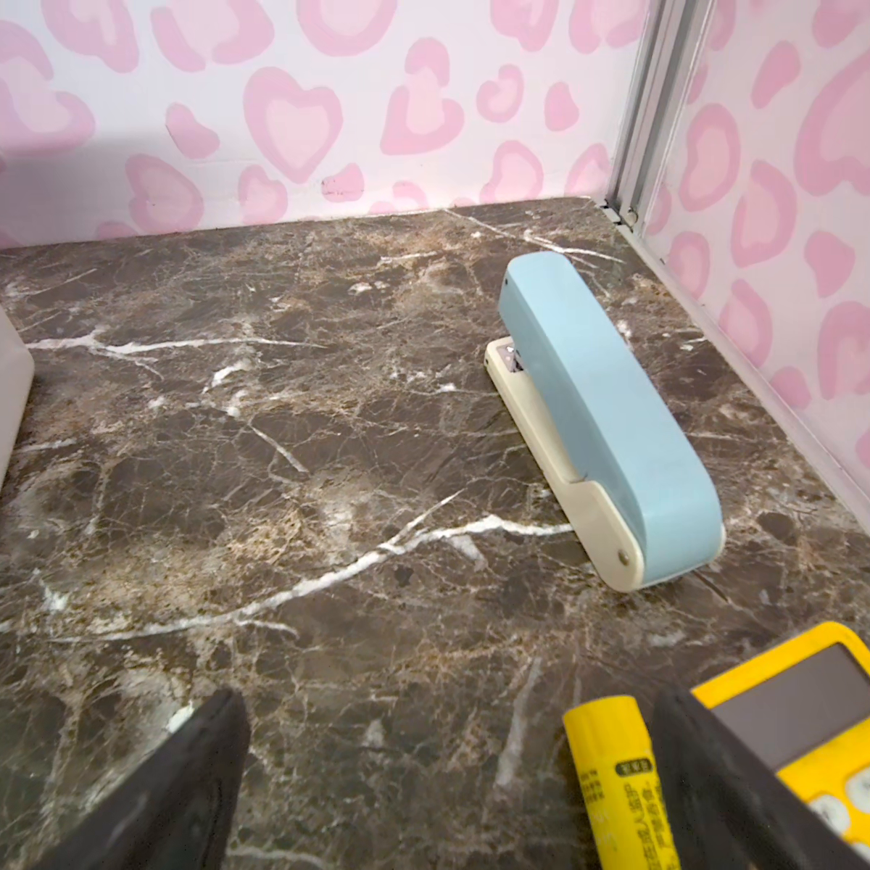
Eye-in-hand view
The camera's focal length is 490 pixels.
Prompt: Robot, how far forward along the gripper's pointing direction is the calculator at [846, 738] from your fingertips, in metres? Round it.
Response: 0.04 m

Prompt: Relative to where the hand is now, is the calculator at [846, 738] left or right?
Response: right

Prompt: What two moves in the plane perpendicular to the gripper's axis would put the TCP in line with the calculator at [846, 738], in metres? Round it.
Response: right by 0.13 m; down by 0.06 m

